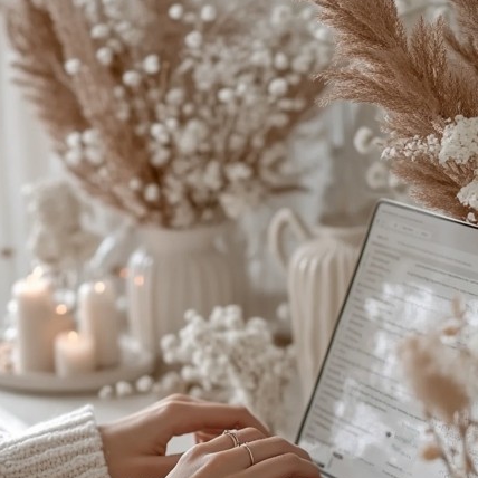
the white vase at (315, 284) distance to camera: 2.28 metres
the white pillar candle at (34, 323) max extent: 0.14 metres
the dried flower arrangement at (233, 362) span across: 0.15 metres
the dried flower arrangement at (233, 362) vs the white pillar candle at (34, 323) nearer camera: the dried flower arrangement
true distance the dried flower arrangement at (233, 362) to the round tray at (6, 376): 0.42 metres
